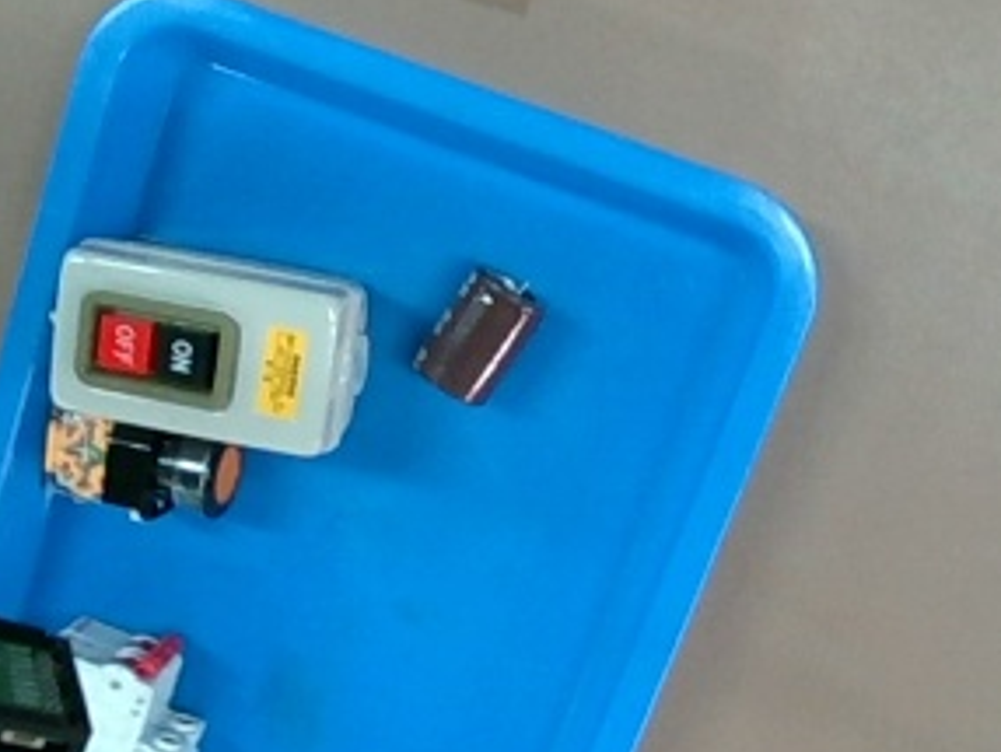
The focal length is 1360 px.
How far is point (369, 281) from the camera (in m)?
0.492
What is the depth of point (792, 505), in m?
0.487
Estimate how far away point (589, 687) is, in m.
0.502
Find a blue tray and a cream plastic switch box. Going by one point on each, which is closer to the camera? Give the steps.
Blue tray: at (432, 613), depth: about 51.4 cm
Cream plastic switch box: at (183, 344), depth: about 45.1 cm
Comparison: 45.1 < 51.4
Answer: cream plastic switch box
